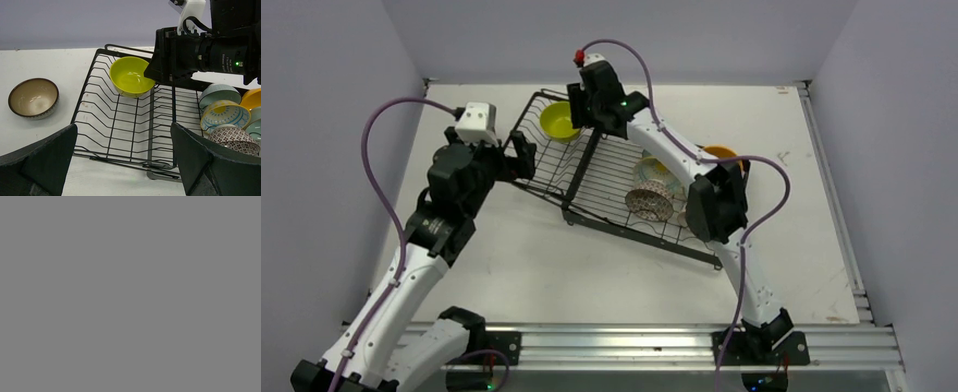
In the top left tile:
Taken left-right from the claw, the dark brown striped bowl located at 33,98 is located 258 mm left.
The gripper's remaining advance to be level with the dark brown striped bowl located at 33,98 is 206 mm.
